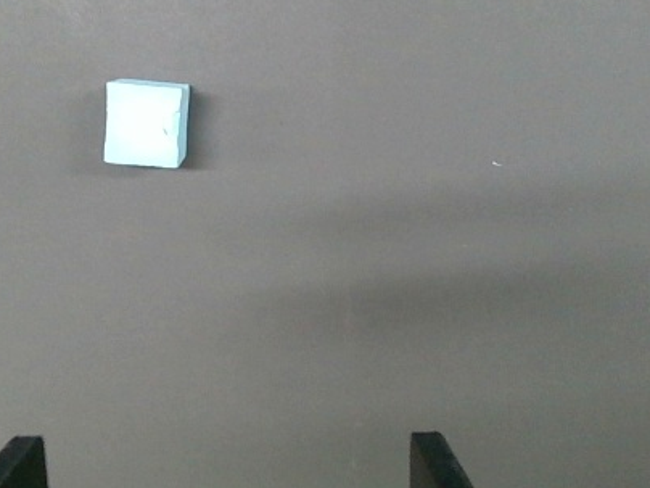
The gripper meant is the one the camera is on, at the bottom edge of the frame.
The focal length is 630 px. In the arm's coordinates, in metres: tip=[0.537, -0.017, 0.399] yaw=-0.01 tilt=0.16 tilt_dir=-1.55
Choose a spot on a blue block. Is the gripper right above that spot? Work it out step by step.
Blue block: pixel (145, 126)
Going straight down, the gripper lands at: (255, 197)
Error right in the image ~ -0.083 m
Error up in the image ~ 0.069 m
Image right, in the arm's axes = (cos(yaw), sin(yaw)) = (cos(-0.01), sin(-0.01)) = (1.000, -0.010)
Image up, in the arm's axes = (-sin(yaw), cos(yaw)) = (0.010, 1.000)
Move = error right * image right + error up * image up = -0.083 * (1.000, -0.010) + 0.069 * (0.010, 1.000) = (-0.082, 0.070) m
Target = tip + move = (0.537, -0.017) + (-0.082, 0.070) = (0.455, 0.053) m
Length of the move = sqrt((-0.082)**2 + 0.070**2) = 0.108 m
Lined up (within 0.02 m)? 0.108 >= 0.02, so no
